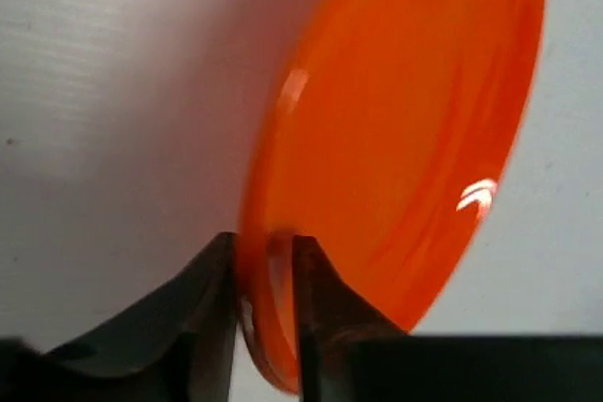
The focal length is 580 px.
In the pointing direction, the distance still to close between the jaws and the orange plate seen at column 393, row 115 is 5.2 cm.
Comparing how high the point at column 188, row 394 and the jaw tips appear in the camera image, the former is lower.
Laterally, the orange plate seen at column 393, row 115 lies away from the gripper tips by 3.9 cm to the right.
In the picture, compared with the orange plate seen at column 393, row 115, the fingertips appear lower.
